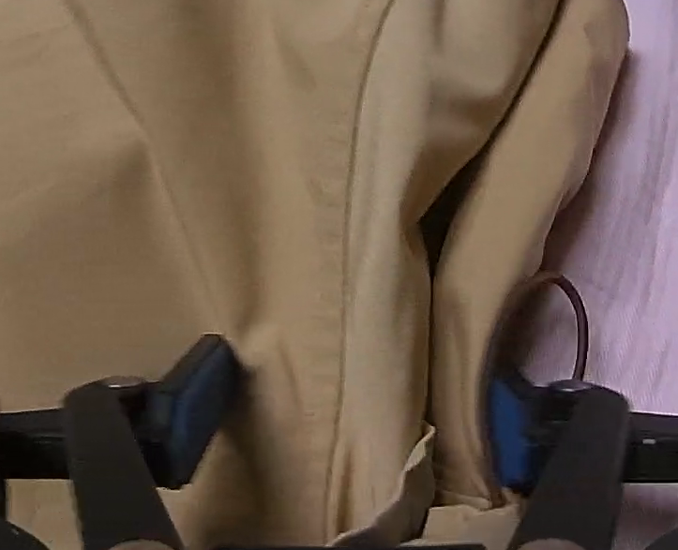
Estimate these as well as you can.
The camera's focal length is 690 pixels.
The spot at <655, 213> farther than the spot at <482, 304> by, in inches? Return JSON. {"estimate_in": 1.9}
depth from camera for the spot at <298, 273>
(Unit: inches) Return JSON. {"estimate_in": 5.4}
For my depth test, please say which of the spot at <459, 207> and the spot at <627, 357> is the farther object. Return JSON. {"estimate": "spot at <627, 357>"}
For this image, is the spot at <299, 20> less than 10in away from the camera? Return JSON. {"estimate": true}
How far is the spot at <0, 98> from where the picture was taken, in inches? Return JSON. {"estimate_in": 6.6}
